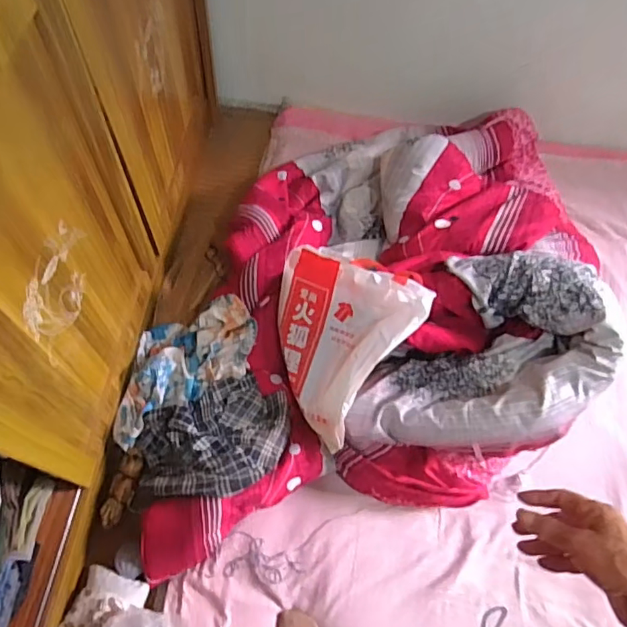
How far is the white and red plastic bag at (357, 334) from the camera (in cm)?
108.7
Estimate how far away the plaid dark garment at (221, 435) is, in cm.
110.3
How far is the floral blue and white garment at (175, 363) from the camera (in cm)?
120.9
